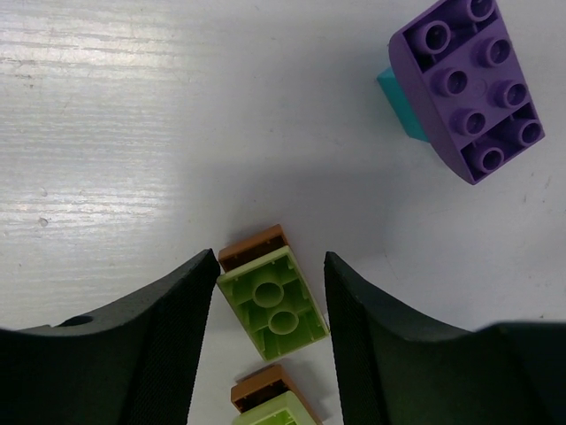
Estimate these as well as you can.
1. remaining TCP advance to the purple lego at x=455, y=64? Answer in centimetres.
2.8 centimetres
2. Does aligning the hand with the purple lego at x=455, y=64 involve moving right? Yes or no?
Yes
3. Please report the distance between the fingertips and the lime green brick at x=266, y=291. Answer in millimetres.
19 millimetres
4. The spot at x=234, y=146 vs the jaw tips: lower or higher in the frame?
Higher
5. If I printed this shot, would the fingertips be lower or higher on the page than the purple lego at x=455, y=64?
Lower
